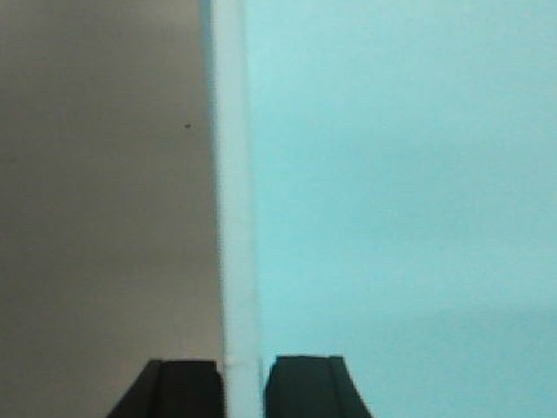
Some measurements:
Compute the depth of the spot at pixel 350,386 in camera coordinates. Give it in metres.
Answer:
0.100 m, roughly.
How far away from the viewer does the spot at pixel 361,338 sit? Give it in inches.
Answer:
8.2 in from the camera.
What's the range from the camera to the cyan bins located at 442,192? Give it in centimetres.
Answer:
It's about 20.6 cm away.
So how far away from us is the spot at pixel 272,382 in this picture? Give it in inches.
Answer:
About 3.9 in.
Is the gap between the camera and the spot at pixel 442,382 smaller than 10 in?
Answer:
Yes.
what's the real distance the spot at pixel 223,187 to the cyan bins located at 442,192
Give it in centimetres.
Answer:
~11.2 cm
